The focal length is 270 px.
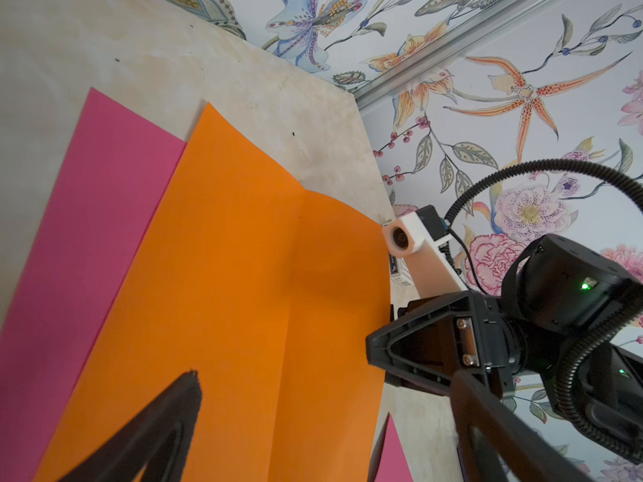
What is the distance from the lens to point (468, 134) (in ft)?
1.710

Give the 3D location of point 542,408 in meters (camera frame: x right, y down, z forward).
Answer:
(0.494, 0.350, 0.600)

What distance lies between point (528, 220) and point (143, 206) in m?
0.623

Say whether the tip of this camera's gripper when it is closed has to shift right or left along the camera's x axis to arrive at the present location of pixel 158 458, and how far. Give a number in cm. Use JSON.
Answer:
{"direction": "left", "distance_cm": 5.0}

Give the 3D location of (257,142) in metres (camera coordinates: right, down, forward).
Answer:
(-0.055, -0.080, 0.232)

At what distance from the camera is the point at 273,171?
23.6cm

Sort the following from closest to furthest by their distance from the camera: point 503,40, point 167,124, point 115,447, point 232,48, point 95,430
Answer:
1. point 115,447
2. point 95,430
3. point 167,124
4. point 232,48
5. point 503,40

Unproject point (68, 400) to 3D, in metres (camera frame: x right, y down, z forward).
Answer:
(-0.091, 0.054, 0.100)

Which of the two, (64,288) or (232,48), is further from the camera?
(232,48)

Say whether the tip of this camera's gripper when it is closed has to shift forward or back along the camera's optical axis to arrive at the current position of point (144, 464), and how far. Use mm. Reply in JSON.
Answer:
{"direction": "back", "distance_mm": 27}

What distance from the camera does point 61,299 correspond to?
0.345 feet

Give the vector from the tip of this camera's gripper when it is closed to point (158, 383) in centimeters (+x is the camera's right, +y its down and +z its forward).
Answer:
(-7.5, 1.2, 2.8)

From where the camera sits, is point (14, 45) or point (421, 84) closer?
point (14, 45)

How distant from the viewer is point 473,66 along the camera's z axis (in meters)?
0.488

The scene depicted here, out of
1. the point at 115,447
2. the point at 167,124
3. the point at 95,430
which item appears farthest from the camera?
the point at 167,124

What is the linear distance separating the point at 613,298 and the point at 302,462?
23.3 cm

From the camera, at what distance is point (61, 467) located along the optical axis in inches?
3.73

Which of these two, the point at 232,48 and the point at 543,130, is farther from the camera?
the point at 543,130

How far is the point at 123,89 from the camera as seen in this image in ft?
0.477

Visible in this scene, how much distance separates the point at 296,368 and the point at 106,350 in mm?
118

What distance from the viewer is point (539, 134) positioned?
0.475 m

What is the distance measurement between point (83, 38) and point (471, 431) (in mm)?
230

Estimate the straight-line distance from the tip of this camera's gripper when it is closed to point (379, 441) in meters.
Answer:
0.229

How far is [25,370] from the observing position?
9.3cm

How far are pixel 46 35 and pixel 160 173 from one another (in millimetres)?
69

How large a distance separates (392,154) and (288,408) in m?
0.530

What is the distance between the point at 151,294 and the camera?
131mm
